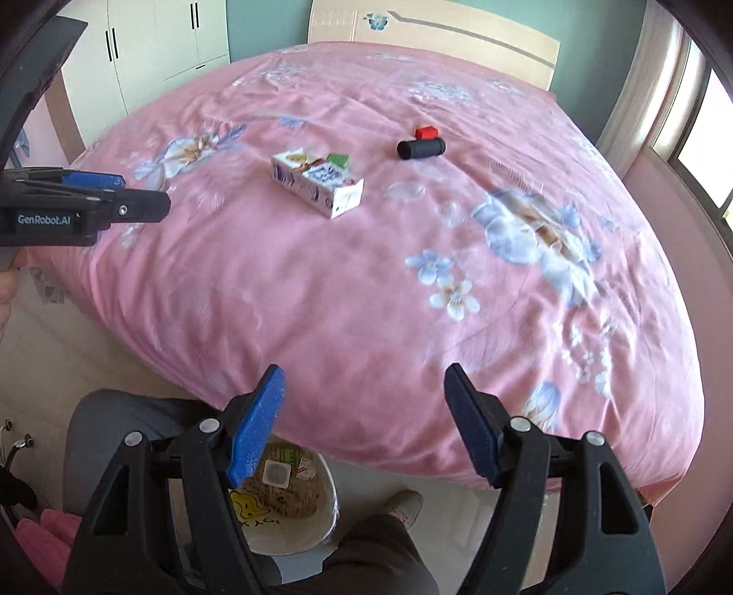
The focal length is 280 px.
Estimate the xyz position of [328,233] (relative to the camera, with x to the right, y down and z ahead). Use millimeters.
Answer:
(-37, -70, 288)

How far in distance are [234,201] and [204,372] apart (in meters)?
0.205

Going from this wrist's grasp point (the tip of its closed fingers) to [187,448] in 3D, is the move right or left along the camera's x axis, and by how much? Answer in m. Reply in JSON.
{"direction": "left", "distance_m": 0.051}

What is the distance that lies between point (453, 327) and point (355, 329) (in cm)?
8.6

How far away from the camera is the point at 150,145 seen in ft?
1.400

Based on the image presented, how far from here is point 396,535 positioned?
394 mm

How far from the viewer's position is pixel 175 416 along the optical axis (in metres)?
0.420

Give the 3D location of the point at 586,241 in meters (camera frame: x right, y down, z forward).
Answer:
(0.357, -0.094, 0.338)

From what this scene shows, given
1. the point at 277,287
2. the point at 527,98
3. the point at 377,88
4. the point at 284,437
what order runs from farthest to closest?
the point at 527,98 > the point at 377,88 > the point at 284,437 > the point at 277,287

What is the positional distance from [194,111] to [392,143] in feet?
1.845

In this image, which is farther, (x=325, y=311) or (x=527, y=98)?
(x=527, y=98)

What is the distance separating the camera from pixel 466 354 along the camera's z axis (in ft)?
0.754

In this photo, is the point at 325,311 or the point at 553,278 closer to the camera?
the point at 325,311

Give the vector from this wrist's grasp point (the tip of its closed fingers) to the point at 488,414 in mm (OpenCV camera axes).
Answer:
(38, 0, -51)

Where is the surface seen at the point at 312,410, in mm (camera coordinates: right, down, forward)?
(-45, 98, 234)

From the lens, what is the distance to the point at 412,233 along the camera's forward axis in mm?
294

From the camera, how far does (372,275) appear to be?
0.847ft

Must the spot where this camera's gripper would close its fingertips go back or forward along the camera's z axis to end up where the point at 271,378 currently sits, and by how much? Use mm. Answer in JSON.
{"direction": "back", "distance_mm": 28}

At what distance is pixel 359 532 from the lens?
414mm

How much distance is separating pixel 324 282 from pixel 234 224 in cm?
13.1

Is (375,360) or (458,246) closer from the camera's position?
(375,360)

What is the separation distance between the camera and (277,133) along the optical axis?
1.364 ft

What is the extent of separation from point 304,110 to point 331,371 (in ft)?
1.771

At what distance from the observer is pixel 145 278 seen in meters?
0.255

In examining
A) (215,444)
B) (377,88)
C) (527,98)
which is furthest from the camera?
(527,98)

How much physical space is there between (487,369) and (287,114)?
0.574m

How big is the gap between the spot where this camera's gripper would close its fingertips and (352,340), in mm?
102
